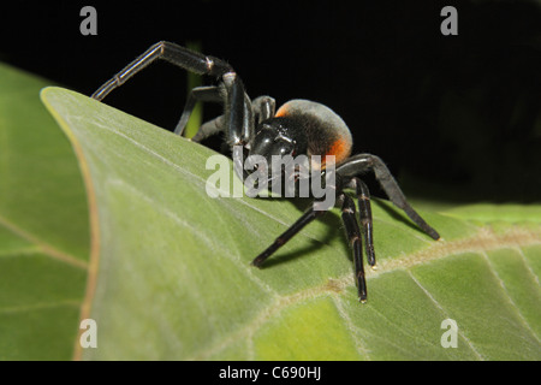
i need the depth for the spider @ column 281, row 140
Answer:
About 0.095 meters.
